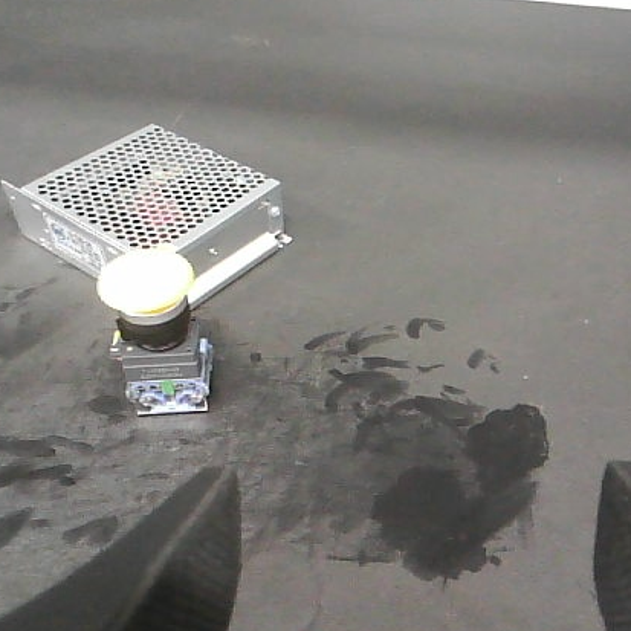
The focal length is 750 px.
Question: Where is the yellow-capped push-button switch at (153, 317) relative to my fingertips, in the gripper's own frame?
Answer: Left: 11.0 cm / down: 3.9 cm / forward: 20.1 cm.

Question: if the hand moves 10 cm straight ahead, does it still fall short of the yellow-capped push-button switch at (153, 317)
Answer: Yes.

